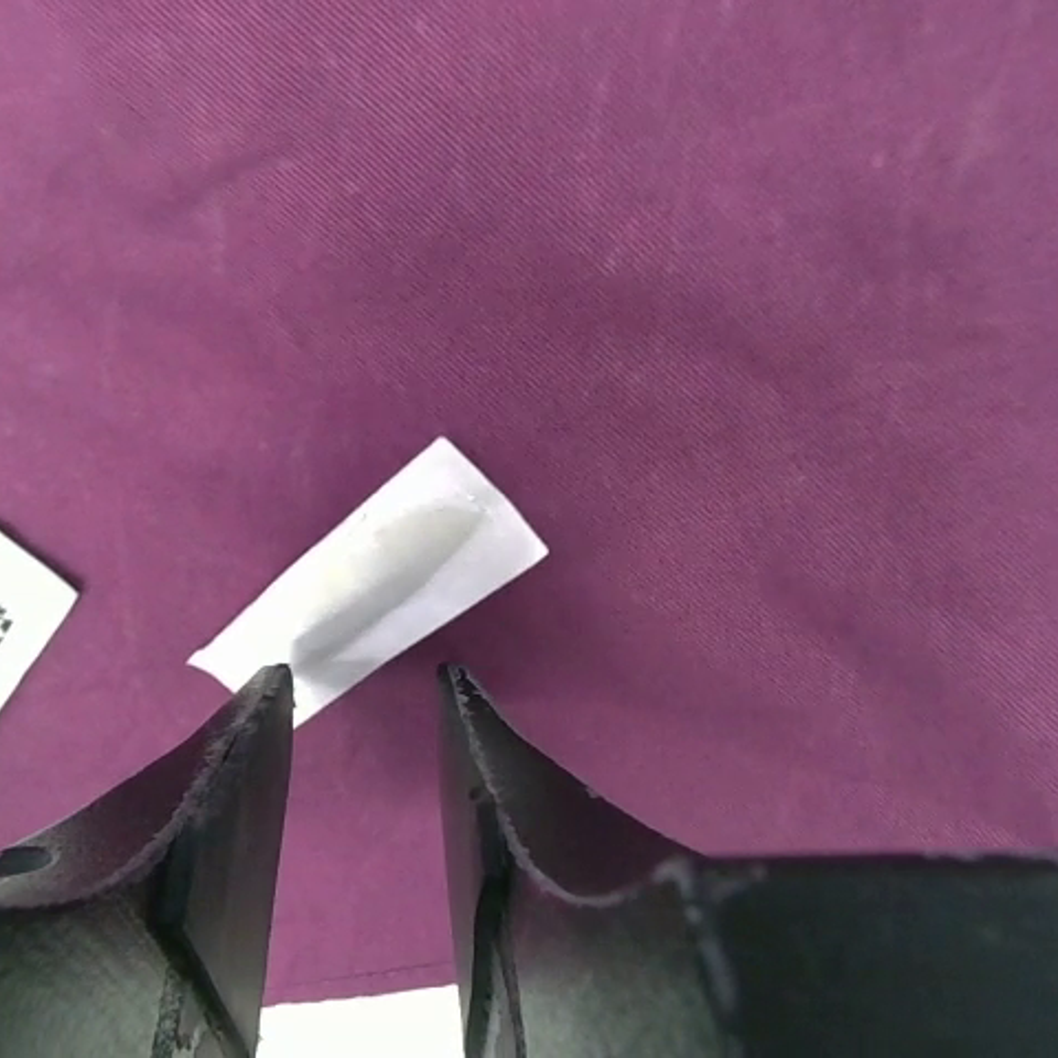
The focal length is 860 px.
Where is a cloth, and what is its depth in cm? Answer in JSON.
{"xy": [739, 276], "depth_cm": 11.0}
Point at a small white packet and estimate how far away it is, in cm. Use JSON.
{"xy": [435, 541], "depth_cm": 13.7}
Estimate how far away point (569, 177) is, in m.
0.109
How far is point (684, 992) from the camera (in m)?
0.035
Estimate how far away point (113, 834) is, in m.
0.079
